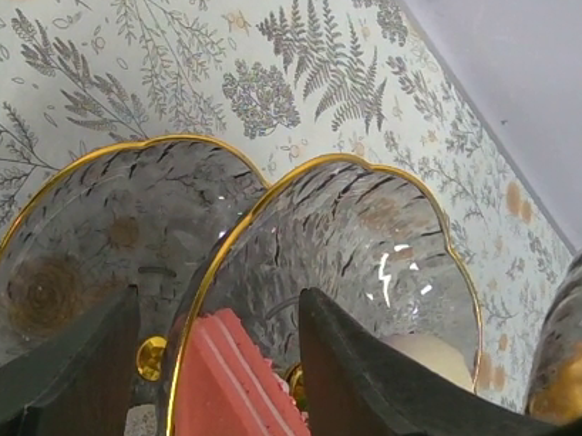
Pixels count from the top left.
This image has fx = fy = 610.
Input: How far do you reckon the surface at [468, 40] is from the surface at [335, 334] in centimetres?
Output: roughly 55.7 centimetres
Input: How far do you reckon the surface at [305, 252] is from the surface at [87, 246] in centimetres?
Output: roughly 12.5 centimetres
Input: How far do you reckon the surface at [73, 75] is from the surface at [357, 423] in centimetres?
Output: roughly 27.1 centimetres
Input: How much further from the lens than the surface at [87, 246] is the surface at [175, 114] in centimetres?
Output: roughly 5.0 centimetres
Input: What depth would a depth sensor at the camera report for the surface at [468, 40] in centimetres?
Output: roughly 60.8 centimetres
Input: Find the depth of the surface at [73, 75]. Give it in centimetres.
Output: roughly 30.5 centimetres
